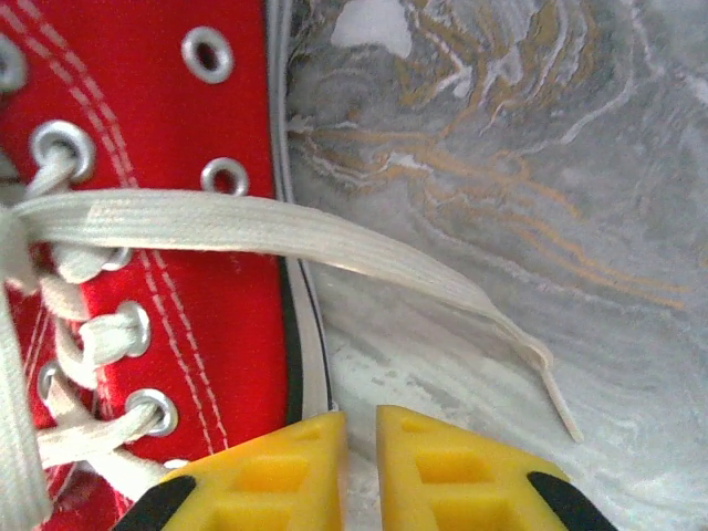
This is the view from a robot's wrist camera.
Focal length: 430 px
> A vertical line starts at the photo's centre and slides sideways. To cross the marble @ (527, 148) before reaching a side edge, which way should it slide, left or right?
right
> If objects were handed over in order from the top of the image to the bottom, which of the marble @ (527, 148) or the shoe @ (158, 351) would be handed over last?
the shoe
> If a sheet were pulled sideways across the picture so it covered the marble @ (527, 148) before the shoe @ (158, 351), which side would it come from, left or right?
right
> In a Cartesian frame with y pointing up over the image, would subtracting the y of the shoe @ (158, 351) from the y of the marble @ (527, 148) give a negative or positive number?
positive
